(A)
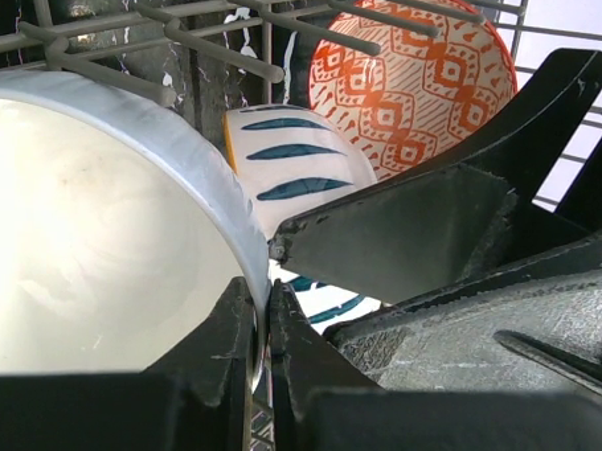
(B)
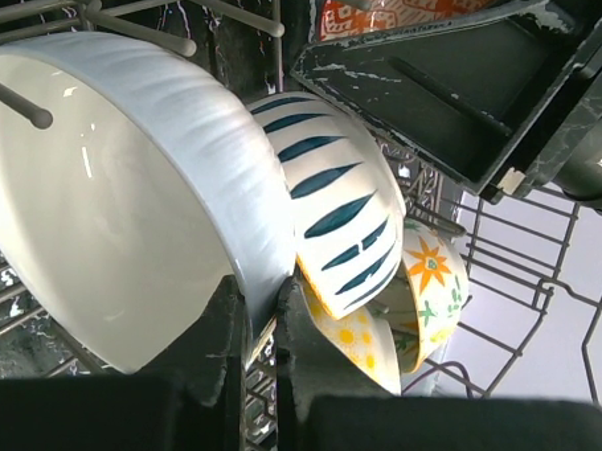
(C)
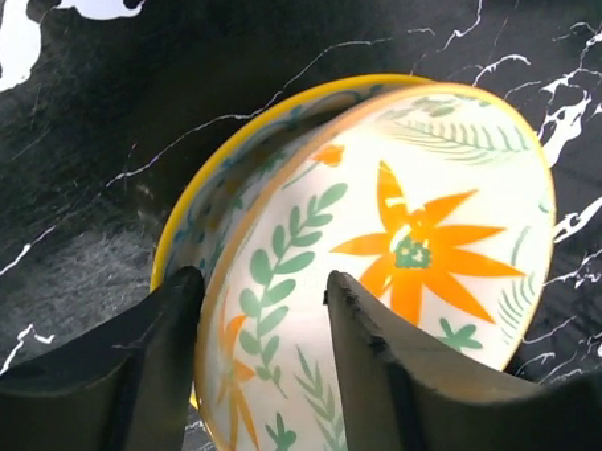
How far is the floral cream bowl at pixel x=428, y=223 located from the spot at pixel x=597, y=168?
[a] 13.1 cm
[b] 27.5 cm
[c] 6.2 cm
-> a
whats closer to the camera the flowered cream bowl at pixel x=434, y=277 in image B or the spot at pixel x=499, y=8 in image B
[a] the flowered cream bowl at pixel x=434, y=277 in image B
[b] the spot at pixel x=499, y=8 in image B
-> b
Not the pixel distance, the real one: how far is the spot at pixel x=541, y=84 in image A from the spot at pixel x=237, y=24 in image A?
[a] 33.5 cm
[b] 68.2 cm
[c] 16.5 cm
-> c
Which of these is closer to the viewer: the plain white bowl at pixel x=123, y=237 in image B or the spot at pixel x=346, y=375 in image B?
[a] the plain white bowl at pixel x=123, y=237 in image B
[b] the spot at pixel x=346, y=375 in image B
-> b
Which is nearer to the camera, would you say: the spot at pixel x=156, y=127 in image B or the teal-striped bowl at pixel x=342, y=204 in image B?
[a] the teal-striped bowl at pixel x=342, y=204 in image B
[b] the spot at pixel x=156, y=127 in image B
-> b
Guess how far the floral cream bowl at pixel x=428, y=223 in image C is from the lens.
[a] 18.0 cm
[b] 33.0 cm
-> a
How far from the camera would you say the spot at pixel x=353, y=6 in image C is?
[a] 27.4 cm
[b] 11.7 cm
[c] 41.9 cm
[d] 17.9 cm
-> d
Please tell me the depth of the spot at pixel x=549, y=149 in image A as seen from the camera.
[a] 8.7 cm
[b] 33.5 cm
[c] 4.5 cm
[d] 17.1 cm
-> d
